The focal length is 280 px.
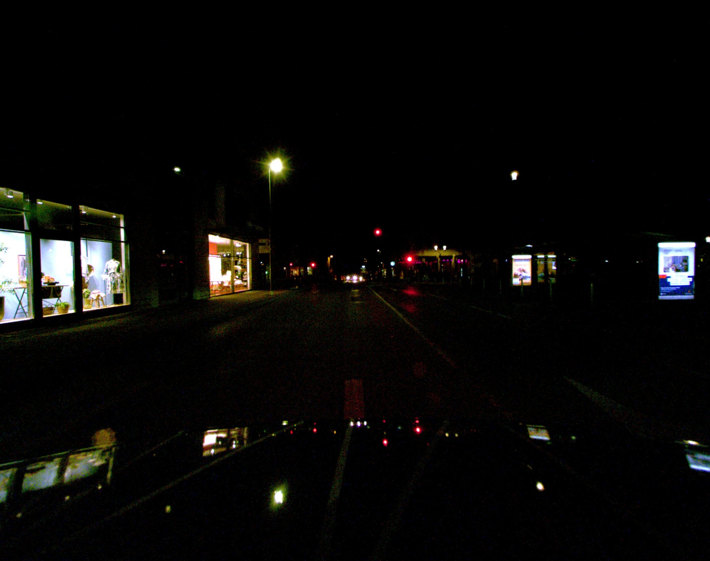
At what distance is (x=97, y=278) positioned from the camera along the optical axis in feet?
32.3

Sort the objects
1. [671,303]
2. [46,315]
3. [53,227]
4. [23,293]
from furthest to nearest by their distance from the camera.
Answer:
[53,227], [671,303], [46,315], [23,293]

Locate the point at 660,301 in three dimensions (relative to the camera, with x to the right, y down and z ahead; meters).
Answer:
(10.00, 0.69, 9.47)

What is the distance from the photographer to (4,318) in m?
7.23

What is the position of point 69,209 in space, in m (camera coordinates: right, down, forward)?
(-8.25, -2.03, 8.08)

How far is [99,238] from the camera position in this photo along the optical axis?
11.0 m

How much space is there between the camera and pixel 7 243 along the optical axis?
7.34m

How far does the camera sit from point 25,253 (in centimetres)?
705

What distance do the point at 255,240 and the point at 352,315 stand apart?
12.6 metres

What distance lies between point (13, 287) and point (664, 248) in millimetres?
19209

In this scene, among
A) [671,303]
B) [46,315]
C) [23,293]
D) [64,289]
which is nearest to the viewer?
[23,293]

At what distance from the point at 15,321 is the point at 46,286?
1.08m

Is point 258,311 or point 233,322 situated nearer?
point 233,322

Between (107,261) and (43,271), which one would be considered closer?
(43,271)

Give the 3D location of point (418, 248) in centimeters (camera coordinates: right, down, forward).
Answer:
(841, -436, 3867)

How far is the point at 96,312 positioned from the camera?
30.0ft

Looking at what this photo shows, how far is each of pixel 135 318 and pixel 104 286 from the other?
6.34 feet

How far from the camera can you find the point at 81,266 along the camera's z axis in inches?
353

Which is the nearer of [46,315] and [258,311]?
[46,315]

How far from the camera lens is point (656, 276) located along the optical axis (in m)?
9.43

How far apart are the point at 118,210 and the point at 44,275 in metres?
2.76

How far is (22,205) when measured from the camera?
808 centimetres

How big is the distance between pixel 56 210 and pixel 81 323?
3.82 metres
